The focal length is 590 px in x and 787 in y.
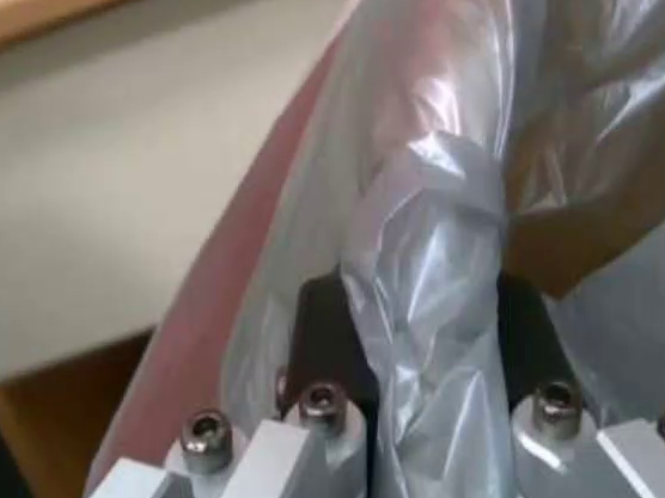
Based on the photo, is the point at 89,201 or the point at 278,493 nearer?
the point at 278,493

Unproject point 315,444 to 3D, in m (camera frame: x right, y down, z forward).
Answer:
(-0.002, 0.022, 0.086)

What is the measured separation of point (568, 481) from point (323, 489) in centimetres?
3.7

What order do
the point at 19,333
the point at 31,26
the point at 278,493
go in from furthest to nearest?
the point at 19,333 → the point at 31,26 → the point at 278,493

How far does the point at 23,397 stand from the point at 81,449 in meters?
0.08

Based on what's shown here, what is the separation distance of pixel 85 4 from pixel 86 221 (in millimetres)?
99

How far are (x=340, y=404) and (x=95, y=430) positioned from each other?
0.46 meters

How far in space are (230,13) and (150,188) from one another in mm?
90

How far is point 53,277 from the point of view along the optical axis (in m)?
0.36

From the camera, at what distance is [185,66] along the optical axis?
32.1cm

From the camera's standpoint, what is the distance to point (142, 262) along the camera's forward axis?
360mm

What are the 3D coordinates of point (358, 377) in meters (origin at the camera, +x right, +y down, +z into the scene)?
(0.005, 0.017, 0.105)

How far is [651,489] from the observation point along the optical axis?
7.2 cm

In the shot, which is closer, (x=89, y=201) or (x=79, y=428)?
(x=89, y=201)

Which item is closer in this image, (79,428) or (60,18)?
(60,18)

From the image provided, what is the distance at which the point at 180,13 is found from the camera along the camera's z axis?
31.0 centimetres

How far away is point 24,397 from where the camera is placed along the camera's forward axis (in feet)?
1.34

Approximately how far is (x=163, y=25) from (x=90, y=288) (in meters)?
0.13

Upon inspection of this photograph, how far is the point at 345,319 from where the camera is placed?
11.6 cm

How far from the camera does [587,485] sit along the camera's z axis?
0.08 metres

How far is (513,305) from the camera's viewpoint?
4.52 inches

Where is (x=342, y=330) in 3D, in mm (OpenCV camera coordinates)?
(2, 12, 114)

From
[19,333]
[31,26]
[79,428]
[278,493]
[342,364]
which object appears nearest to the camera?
[278,493]
